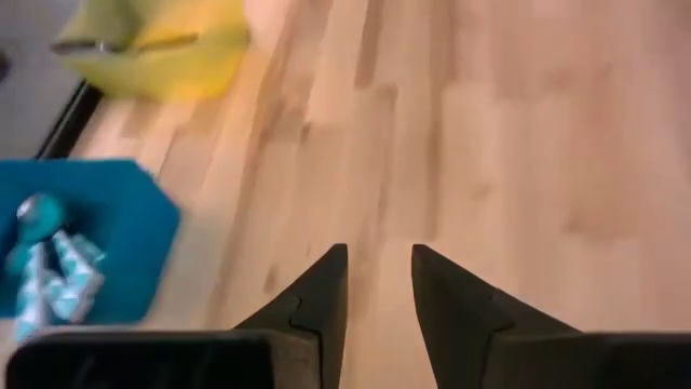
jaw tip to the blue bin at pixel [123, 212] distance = 225mm
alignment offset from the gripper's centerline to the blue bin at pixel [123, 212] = left by 174mm, then down by 41mm
